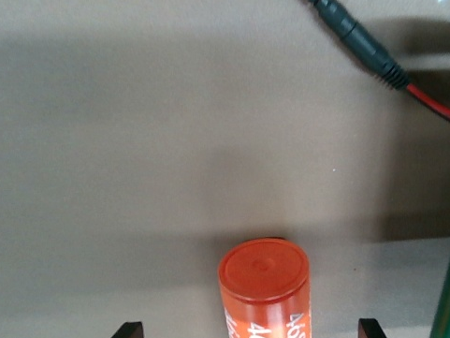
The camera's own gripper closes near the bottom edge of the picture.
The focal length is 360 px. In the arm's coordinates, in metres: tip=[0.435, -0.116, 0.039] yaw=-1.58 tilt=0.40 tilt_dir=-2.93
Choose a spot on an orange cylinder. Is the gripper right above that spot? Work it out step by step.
Orange cylinder: pixel (264, 273)
Going straight down, the gripper lands at: (252, 316)
Gap right in the image ≈ 0.007 m
Gap up in the image ≈ 0.012 m
Image right, in the arm's axes = (cos(yaw), sin(yaw)) = (cos(-1.58), sin(-1.58)) = (-0.009, -1.000)
Image up, in the arm's axes = (-sin(yaw), cos(yaw)) = (1.000, -0.009)
Move = gap right × image right + gap up × image up = 0.007 × (-0.009, -1.000) + 0.012 × (1.000, -0.009) = (0.012, -0.007) m
Goal = tip + move = (0.435, -0.116) + (0.012, -0.007) = (0.447, -0.123) m
Length of the move = √(0.012² + (-0.007)²) = 0.014 m
Lined up (within 0.02 m)? 0.014 < 0.02, so yes
